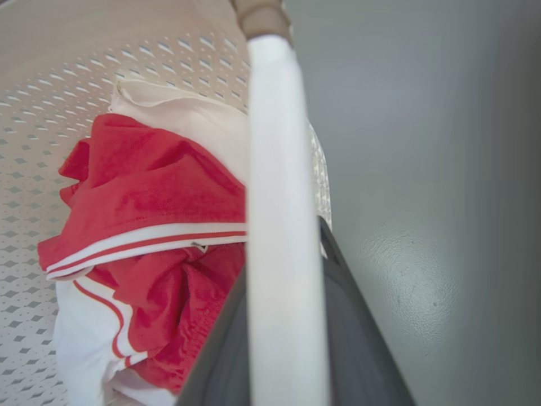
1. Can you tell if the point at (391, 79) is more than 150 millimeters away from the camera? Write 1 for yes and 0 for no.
1
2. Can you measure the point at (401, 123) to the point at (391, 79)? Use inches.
About 2.0 inches.
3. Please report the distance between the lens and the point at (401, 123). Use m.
About 0.266 meters.
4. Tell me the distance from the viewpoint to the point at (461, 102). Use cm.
About 25.2 centimeters.
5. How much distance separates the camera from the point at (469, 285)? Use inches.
About 8.8 inches.
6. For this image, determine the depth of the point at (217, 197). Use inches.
About 7.1 inches.
